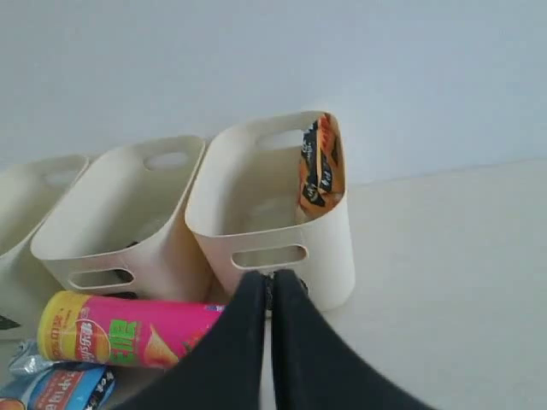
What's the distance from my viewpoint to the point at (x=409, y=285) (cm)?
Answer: That's 48.5 centimeters.
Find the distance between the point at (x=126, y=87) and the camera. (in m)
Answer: 0.589 meters or so.
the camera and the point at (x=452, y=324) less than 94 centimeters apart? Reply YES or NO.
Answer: YES
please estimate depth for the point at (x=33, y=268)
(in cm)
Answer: Estimated at 50.2 centimeters.
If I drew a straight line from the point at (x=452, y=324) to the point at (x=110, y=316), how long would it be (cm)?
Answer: About 34.6 centimeters, straight-line.
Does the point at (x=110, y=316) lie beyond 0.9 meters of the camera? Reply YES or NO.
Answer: NO
